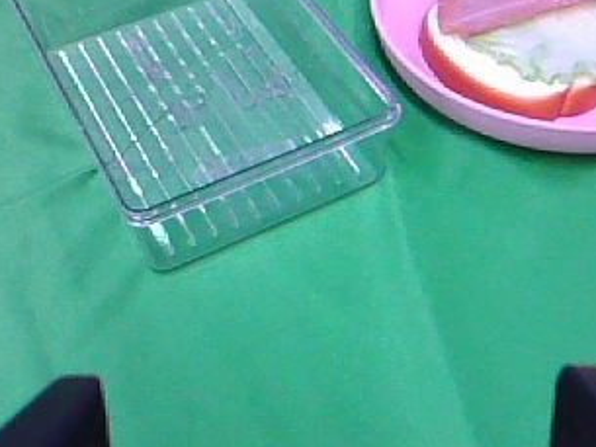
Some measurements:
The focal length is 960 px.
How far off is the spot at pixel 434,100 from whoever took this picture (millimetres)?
480 mm
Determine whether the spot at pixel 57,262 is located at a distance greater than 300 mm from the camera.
Yes
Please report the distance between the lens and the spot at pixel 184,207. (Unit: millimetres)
408 mm
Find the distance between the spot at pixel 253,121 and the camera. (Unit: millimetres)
497 mm
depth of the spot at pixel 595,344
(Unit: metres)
0.407 m
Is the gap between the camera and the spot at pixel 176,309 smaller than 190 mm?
No
